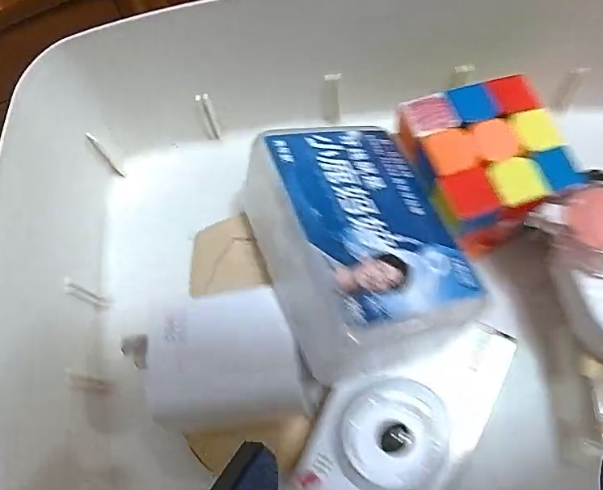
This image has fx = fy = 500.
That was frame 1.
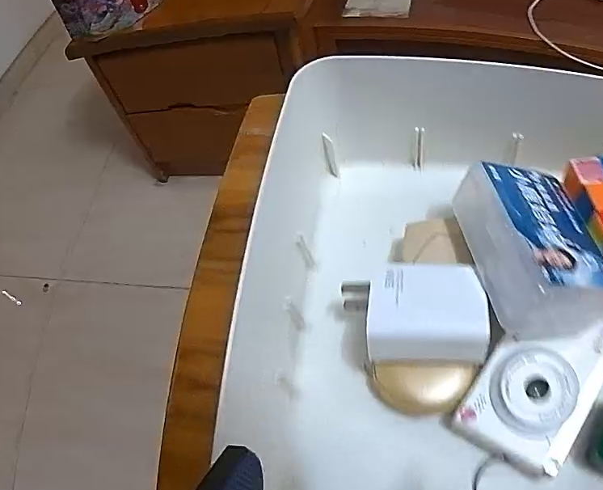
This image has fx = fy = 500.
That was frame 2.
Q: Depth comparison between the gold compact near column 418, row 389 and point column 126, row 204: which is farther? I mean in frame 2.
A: point column 126, row 204
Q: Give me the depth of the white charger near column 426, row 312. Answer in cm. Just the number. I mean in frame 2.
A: 21.0
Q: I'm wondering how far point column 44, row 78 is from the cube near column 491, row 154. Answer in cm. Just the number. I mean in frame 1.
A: 17.3
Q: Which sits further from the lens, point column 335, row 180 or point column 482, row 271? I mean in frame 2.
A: point column 335, row 180
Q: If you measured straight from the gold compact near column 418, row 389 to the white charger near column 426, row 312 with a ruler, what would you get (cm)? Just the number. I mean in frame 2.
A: 4.0
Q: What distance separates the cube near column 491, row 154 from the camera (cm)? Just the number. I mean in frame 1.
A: 16.3
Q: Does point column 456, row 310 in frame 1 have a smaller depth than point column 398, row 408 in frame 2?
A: Yes.
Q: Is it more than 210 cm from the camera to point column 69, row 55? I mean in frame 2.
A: No.
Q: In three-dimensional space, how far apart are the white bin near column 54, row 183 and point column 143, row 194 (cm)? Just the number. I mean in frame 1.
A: 5.5
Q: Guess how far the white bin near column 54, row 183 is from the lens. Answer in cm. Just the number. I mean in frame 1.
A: 18.7
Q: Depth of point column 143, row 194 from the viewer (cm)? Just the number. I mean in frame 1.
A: 23.5
